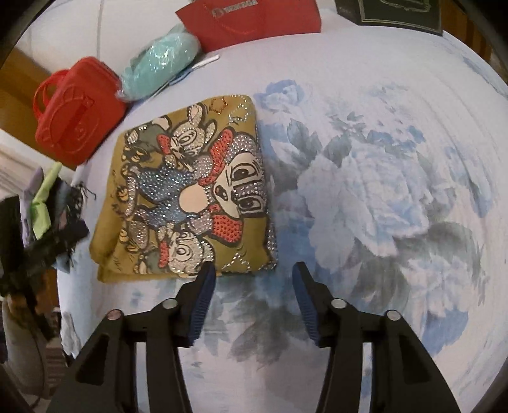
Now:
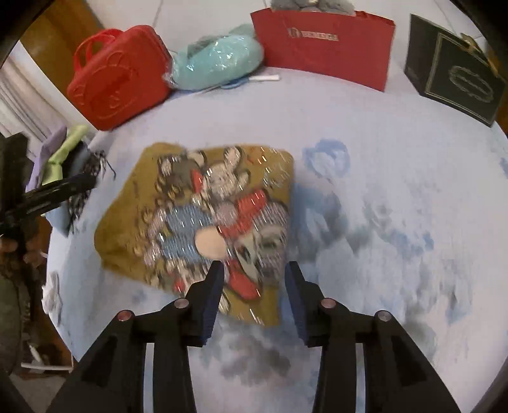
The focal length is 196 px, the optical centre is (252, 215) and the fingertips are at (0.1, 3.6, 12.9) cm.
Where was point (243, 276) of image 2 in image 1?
[225, 217]
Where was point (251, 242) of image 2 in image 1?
[224, 178]
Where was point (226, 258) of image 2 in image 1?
[207, 206]
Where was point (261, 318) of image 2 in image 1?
[247, 258]
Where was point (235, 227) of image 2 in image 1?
[211, 173]
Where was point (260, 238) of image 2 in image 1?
[231, 169]
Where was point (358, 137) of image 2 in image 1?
[305, 71]
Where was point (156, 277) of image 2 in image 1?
[142, 262]
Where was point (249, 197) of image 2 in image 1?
[218, 140]
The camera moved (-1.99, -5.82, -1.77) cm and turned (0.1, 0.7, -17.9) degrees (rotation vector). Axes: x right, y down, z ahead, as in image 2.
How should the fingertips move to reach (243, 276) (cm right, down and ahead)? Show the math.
Match in image 1: (225, 217)
Lens distortion: small
Corrected for the turn = (225, 217) rotated by (-0.1, -0.7, 17.9) degrees = (223, 209)
Parallax in y = 209 - 276 = -67 px
Pixels from centre = 209 - 215 = -6 px
Depth = (focal length * move down - pixels from centre * move ahead) / parallax = (196 * (-5.82) - (-6) * (-1.77)) / (-67) = (-1140.72 - 10.62) / (-67) = -1151.34 / (-67) = 17.2 cm
Right of the camera = (x - centre x) * depth / focal length = (243 - 252) * 17.2 / 196 = -0.8 cm
Down from the camera = (y - centre y) * depth / focal length = (276 - 215) * 17.2 / 196 = 5.4 cm
From the fingertips = (right, down, depth) - fingertips = (-0.8, 5.4, 17.2) - (0.1, 3.6, 12.9) = (-0.9, 1.8, 4.3) cm
Would closing now pinch that exact spot? no
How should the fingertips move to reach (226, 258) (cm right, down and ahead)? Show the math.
Match in image 1: (207, 206)
Lens distortion: small
Corrected for the turn = (207, 206) rotated by (-0.1, -0.7, 17.9) degrees = (209, 193)
Parallax in y = 193 - 258 = -65 px
Pixels from centre = 193 - 215 = -22 px
Depth = (focal length * move down - pixels from centre * move ahead) / parallax = (196 * (-5.82) - (-22) * (-1.77)) / (-65) = (-1140.72 - 38.94) / (-65) = -1179.66 / (-65) = 18.1 cm
Right of the camera = (x - centre x) * depth / focal length = (226 - 252) * 18.1 / 196 = -2.4 cm
Down from the camera = (y - centre y) * depth / focal length = (258 - 215) * 18.1 / 196 = 4.0 cm
From the fingertips = (right, down, depth) - fingertips = (-2.4, 4.0, 18.1) - (0.1, 3.6, 12.9) = (-2.5, 0.4, 5.2) cm
Would closing now pinch that exact spot? no
